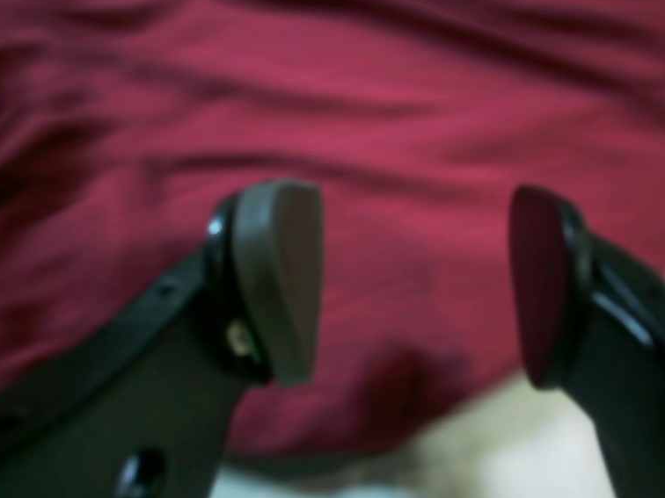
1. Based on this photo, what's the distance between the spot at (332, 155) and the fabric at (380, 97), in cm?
approx 3.1 centimetres
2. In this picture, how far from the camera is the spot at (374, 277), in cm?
Estimated at 16.6 centimetres.
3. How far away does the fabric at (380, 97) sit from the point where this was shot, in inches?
Its depth is about 7.6 inches.
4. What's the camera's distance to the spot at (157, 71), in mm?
I'd say 217 millimetres.
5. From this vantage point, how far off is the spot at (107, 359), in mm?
Approximately 68 millimetres.
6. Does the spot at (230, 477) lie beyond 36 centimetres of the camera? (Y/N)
N.
